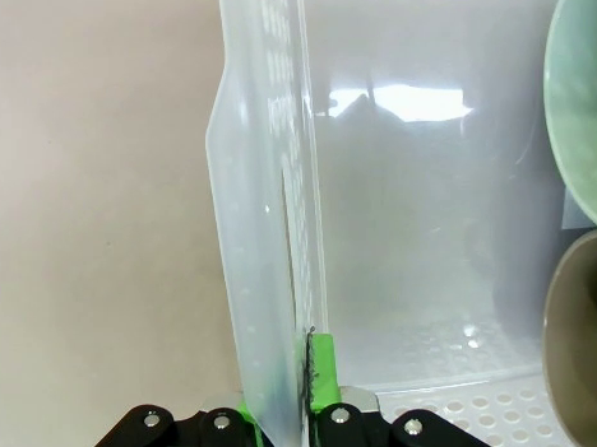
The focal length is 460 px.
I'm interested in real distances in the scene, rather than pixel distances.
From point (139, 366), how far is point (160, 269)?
0.058 metres

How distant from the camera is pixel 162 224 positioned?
19.1 centimetres

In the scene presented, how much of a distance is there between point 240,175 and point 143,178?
4.19 inches

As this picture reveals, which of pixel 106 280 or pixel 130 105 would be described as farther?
pixel 106 280

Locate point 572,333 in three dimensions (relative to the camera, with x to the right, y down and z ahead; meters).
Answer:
(0.113, 0.045, 0.164)

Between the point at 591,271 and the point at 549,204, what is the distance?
3.4 centimetres

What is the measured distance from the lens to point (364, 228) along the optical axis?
0.183 m

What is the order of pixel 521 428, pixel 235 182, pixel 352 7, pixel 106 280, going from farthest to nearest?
pixel 106 280 > pixel 521 428 > pixel 352 7 > pixel 235 182

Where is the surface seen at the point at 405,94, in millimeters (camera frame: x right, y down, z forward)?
(40, -48, 165)

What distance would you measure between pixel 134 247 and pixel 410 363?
5.24 inches

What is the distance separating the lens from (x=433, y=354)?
0.196 meters

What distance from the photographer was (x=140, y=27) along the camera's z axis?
165 mm

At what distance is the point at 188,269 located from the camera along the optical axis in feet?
0.644

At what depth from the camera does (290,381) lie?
11.0 cm

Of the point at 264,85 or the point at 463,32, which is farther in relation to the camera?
the point at 463,32

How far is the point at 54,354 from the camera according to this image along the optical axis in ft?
0.720

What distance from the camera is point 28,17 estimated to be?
0.165m
